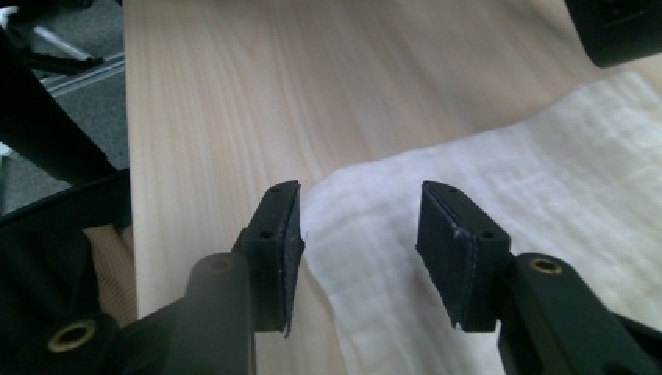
Question: Report the point-to-point distance between point (428, 339) and point (49, 260). Report lengths in inches. Return JSON.
Answer: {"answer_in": 10.2}

Question: How far from the camera would you say point (530, 100) is, in inches? Return JSON.
Answer: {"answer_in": 5.7}

Question: How far from the camera would you say point (78, 49) is, in inches? Return JSON.
Answer: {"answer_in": 46.6}

Question: Between point (428, 339) and point (49, 260), what's closest to the camera? Return JSON.
Answer: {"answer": "point (428, 339)"}

Question: In terms of depth, which comes first from the camera: point (323, 250) or point (247, 291)? Return JSON.
Answer: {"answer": "point (247, 291)"}

Question: Point (78, 49) and point (530, 100): distance, in inches? Return JSON.
Answer: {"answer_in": 58.7}

Question: Estimate how far point (141, 102) lies from point (323, 250) in the physical scene. Report lengths in inches. Return JSON.
Answer: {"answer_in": 4.9}

Question: Estimate depth: point (141, 102). Report lengths in inches. Return JSON.
Answer: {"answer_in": 6.9}

